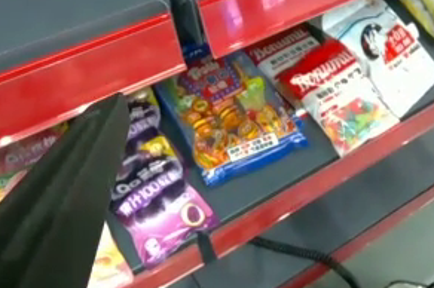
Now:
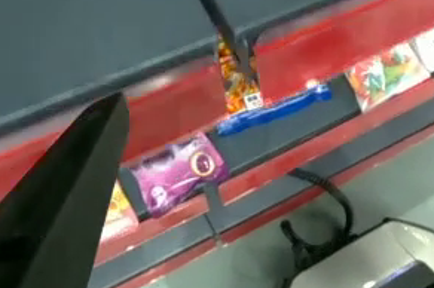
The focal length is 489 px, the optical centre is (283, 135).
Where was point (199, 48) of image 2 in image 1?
[154, 2]
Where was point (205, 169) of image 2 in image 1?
[196, 220]
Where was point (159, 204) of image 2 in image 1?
[153, 256]
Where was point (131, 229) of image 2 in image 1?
[126, 285]
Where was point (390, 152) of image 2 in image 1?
[387, 223]
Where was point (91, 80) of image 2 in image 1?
[69, 25]
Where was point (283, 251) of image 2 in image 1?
out of view
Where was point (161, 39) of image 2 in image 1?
out of view
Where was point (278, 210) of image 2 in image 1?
out of view
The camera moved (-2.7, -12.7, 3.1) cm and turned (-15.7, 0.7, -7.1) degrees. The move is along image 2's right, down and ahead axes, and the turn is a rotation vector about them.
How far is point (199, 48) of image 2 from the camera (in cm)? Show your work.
In image 1: (154, 2)
Lens distortion: small
Corrected for the turn = (154, 2) rotated by (15.7, -0.7, 7.1) degrees = (159, -177)
Shift in y = -177 - 48 = -225 px
Pixels from centre = -177 - 135 = -312 px
Depth = (focal length · move down - pixels from centre · move ahead) / shift = (489 · (-12.7) - (-312) · 3.1) / (-225) = (-6210.3 - (-967.2)) / (-225) = -5243.1 / (-225) = 23.3 cm
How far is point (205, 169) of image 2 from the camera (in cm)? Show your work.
In image 1: (196, 220)
Lens distortion: small
Corrected for the turn = (196, 220) rotated by (15.7, -0.7, 7.1) degrees = (189, 74)
Shift in y = 74 - 169 = -95 px
Pixels from centre = 74 - 135 = -61 px
Depth = (focal length · move down - pixels from centre · move ahead) / shift = (489 · (-12.7) - (-61) · 3.1) / (-95) = (-6210.3 - (-189.1)) / (-95) = -6021.2 / (-95) = 63.4 cm
